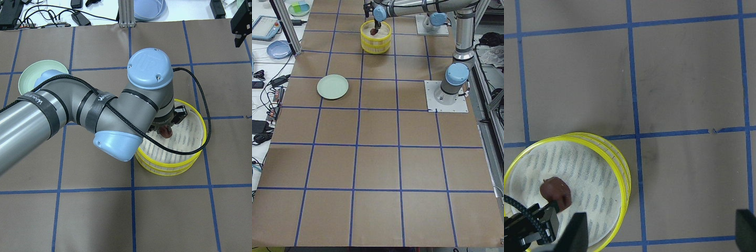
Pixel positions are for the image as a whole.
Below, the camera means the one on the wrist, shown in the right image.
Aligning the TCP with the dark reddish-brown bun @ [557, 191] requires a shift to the left.
